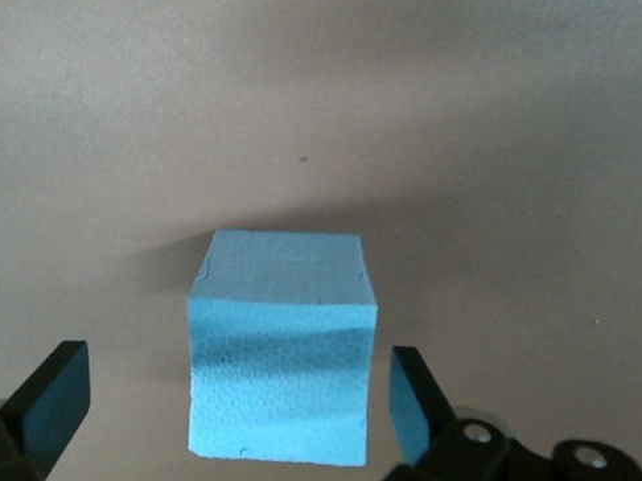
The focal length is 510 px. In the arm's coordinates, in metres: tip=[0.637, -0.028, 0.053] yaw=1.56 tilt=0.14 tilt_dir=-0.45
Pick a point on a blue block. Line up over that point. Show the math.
Blue block: pixel (282, 301)
Spot straight below the gripper: (240, 375)
Gap right in the image ≈ 0.015 m
Gap up in the image ≈ 0.029 m
Image right, in the arm's axes = (cos(yaw), sin(yaw)) = (cos(1.56), sin(1.56)) = (0.011, 1.000)
Image up, in the arm's axes = (-sin(yaw), cos(yaw)) = (-1.000, 0.011)
Move = gap right * image right + gap up * image up = 0.015 * (0.011, 1.000) + 0.029 * (-1.000, 0.011) = (-0.029, 0.015) m
Goal = tip + move = (0.637, -0.028) + (-0.029, 0.015) = (0.608, -0.013) m
Length of the move = sqrt((-0.029)^2 + 0.015^2) = 0.033 m
Lined up before the move (within 0.02 m)? 0.033 >= 0.02, so no
